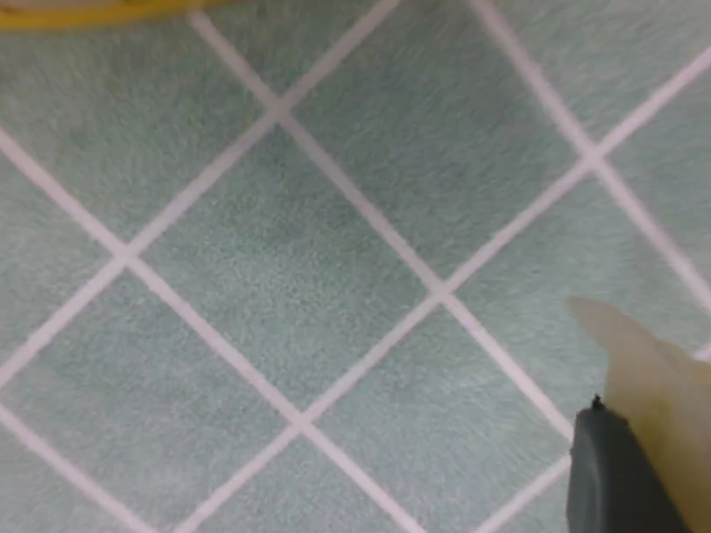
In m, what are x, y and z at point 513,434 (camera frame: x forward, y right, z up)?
(0.173, 0.035, -0.037)

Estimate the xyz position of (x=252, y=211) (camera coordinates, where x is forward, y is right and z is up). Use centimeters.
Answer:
(15.5, -2.0, 1.1)

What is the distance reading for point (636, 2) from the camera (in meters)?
0.151

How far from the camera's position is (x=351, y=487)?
17.3 centimetres

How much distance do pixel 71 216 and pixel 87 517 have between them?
6.4cm

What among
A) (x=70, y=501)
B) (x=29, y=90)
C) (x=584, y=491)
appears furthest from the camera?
(x=70, y=501)

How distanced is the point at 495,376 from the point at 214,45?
0.088m

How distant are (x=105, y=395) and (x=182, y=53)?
0.227 feet

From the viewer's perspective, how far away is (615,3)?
0.494ft

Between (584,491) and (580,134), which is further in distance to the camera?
(580,134)

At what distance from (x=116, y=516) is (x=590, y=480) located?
0.112 metres

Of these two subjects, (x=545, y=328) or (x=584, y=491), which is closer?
(x=584, y=491)

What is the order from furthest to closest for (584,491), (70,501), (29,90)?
(70,501), (29,90), (584,491)

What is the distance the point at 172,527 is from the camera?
0.559 ft

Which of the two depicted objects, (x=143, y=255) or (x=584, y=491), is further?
(x=143, y=255)

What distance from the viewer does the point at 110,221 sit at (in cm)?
15.3

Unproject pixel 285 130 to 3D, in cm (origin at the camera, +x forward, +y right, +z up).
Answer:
(15.2, -1.3, 2.6)

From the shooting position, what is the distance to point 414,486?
174mm

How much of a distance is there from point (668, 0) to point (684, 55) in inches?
0.44

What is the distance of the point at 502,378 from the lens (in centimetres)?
17.0

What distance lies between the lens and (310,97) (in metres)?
0.150

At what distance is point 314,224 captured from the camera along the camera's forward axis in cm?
15.7

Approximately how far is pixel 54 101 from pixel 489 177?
0.083 meters
